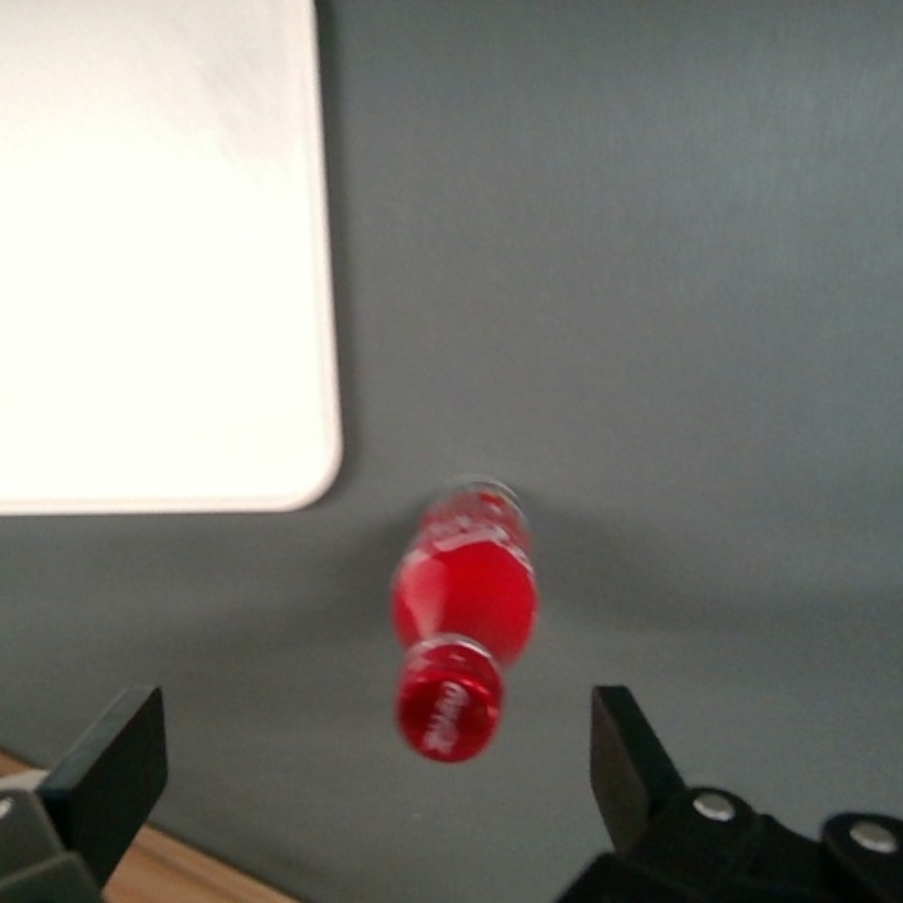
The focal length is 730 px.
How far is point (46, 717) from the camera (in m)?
0.401
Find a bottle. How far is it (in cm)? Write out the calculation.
Position in the image: (463, 593)
Edge pixels: (396, 624), (533, 617)
Size in pixels = √((533 - 396)² + (624 - 617)²) = 137 px
Real size ≈ 4.5 cm
Distance = focal length · real size / size in pixels = 730 · 4.5 / 137 = 24.0 cm
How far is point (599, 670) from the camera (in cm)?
36.8
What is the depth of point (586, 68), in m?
0.324
